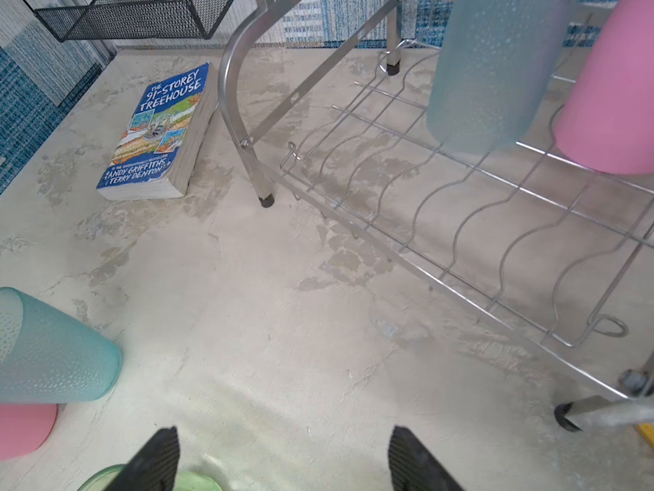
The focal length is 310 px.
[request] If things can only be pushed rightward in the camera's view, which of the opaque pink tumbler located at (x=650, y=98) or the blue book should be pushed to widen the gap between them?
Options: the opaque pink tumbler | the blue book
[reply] the opaque pink tumbler
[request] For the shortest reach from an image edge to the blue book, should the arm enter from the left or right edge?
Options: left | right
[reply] left
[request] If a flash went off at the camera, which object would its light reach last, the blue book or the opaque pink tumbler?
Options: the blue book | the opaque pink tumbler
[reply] the blue book
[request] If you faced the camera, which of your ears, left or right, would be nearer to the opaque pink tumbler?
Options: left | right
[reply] left
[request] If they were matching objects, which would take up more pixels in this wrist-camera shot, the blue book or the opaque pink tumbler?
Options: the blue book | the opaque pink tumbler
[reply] the opaque pink tumbler
